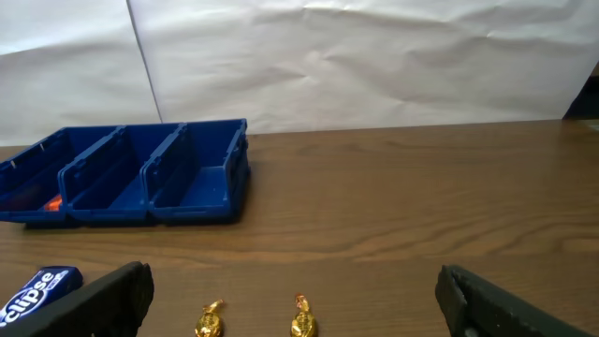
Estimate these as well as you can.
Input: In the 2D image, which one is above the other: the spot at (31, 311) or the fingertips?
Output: The fingertips.
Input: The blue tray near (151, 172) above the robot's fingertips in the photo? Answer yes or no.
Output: Yes.
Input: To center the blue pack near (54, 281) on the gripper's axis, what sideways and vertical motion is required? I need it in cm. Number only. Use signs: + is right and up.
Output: -23.1, -15.2
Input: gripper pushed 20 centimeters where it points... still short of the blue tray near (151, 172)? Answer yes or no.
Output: Yes.
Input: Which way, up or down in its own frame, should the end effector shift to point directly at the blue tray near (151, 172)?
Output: down
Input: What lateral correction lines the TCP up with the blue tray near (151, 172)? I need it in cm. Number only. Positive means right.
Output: -17.7
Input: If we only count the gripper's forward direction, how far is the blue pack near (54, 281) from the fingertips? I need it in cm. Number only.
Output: 12.5
